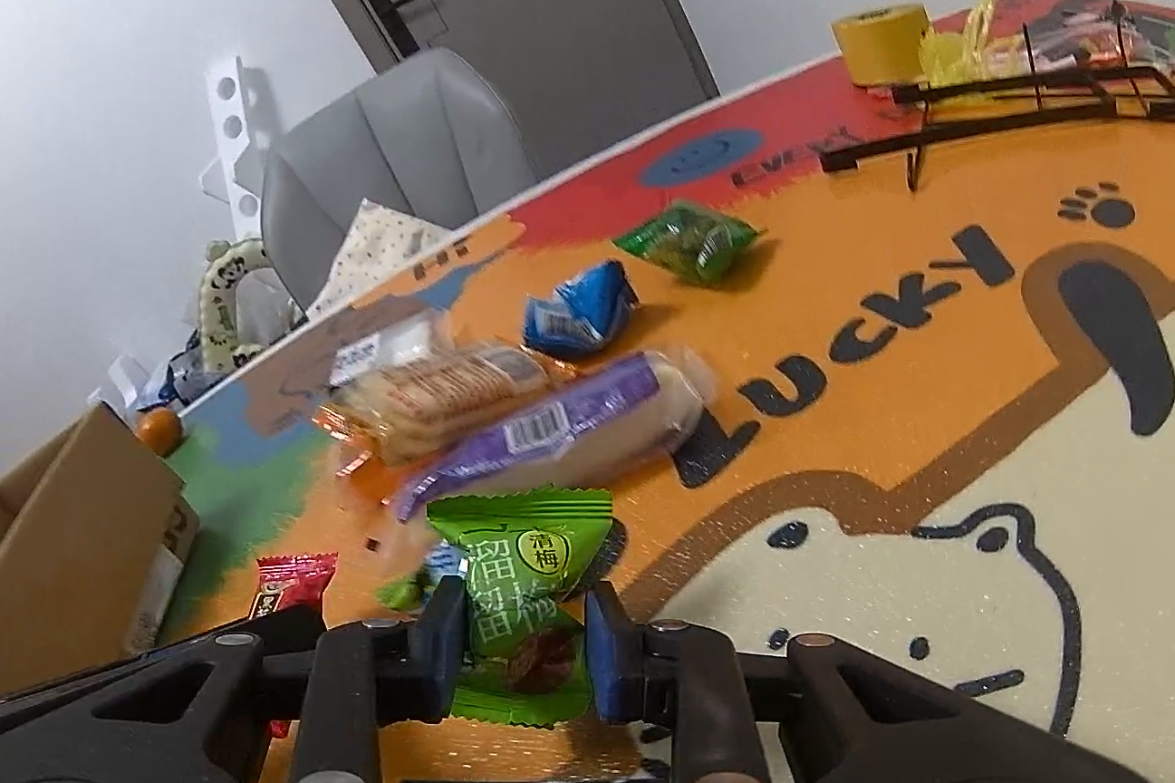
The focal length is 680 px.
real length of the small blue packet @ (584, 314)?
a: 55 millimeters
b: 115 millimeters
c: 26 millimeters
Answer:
a
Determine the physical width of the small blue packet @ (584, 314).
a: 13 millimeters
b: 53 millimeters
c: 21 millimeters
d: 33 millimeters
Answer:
d
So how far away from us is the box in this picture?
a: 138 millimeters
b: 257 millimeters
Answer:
b
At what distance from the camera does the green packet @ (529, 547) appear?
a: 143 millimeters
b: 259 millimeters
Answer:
a
